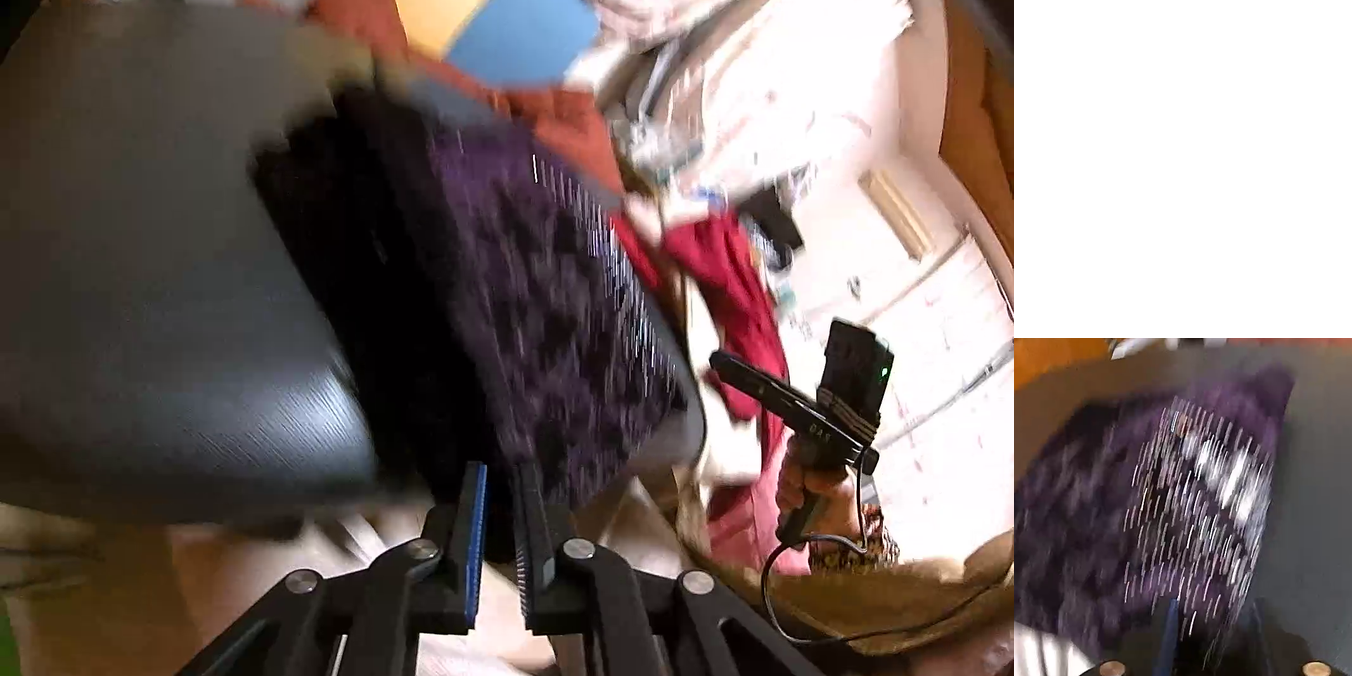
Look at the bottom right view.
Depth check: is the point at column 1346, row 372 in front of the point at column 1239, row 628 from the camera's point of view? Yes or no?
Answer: No.
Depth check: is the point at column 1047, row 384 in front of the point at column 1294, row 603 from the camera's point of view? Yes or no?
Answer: No.
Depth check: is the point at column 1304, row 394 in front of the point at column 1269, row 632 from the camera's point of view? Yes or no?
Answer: No.
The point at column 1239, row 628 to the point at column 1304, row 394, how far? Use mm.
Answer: 307
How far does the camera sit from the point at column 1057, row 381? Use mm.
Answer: 850
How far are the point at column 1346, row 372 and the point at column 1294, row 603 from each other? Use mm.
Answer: 359
